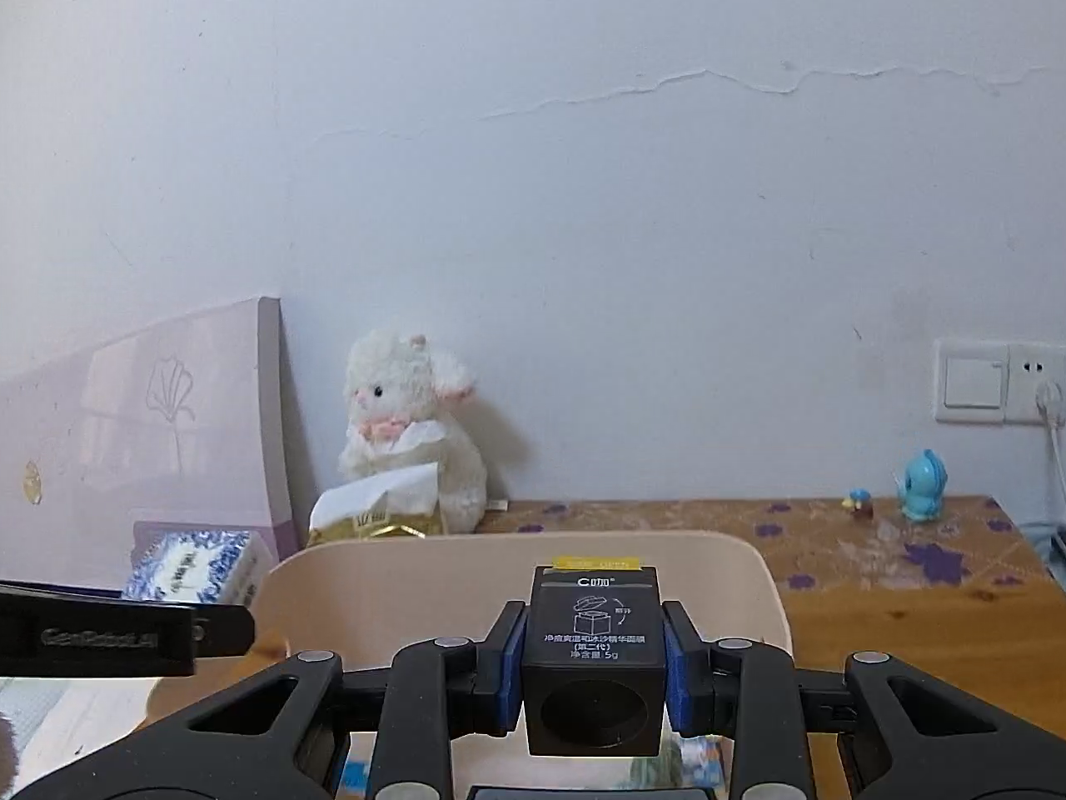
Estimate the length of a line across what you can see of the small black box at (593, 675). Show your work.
True size ≈ 4.1 cm
Endpoints: (592, 757), (595, 570)
Apparent size = √((595 − 592)² + (757 − 570)²) = 187 px
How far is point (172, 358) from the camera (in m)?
0.73
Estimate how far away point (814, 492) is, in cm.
66.4
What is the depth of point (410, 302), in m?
0.68
